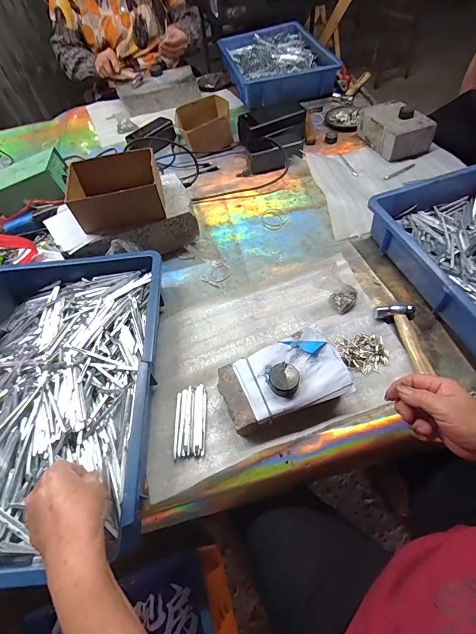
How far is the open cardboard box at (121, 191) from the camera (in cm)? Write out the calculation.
Endpoints: (65, 203), (162, 185)
Physical size: about 17.9 cm
Size in pixels = sqrt((162 - 65)^2 + (203 - 185)^2) = 99 px
Focal length: about 320 px
Distance = focal length * physical size / size in pixels = 320 * 17.9 / 99 = 57.9 cm
